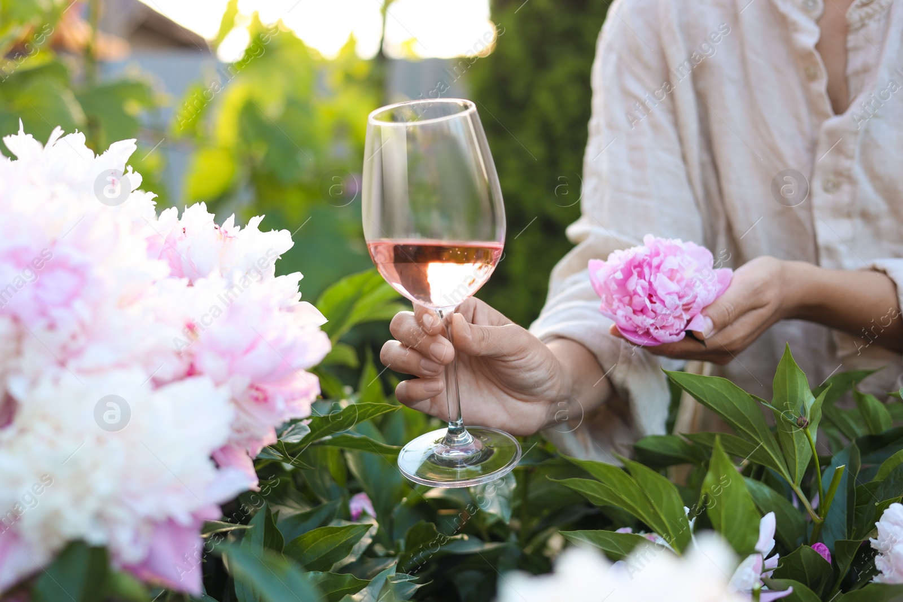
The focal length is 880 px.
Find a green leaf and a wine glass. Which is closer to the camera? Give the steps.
Green leaf: pixel (636, 497), depth: about 41.9 cm
Wine glass: pixel (438, 255), depth: about 51.4 cm
Comparison: 41.9 < 51.4
Closer: green leaf
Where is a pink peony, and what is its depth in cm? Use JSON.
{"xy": [657, 289], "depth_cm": 55.9}
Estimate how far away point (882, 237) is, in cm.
71.0
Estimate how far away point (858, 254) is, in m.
0.711
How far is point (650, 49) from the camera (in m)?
0.755
